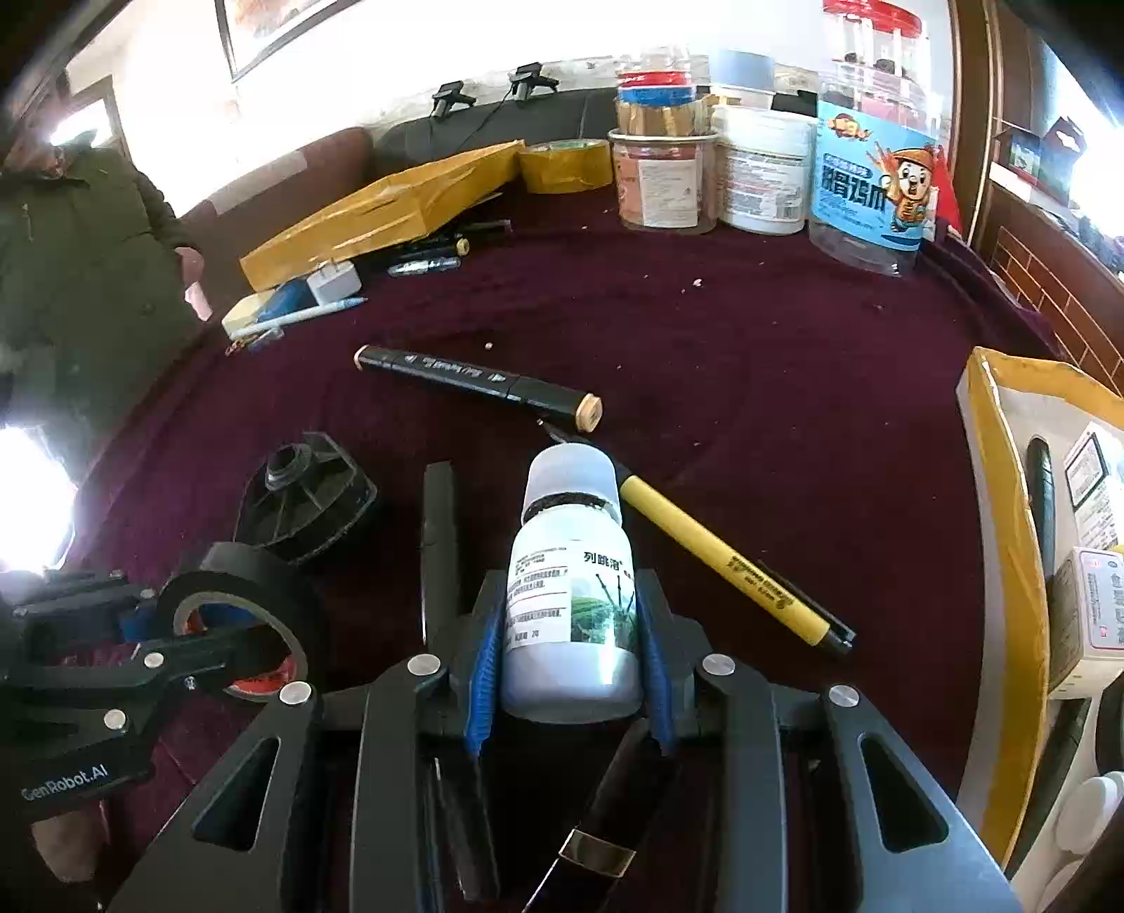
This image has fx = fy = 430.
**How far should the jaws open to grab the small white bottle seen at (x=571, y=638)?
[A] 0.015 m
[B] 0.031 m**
B

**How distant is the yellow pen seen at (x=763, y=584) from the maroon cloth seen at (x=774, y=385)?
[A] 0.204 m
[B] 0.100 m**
B

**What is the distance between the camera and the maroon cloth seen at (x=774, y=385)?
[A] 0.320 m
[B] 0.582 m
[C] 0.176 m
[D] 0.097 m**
C

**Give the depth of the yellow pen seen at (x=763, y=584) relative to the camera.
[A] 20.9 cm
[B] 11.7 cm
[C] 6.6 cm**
B

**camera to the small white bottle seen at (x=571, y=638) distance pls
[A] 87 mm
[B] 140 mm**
A

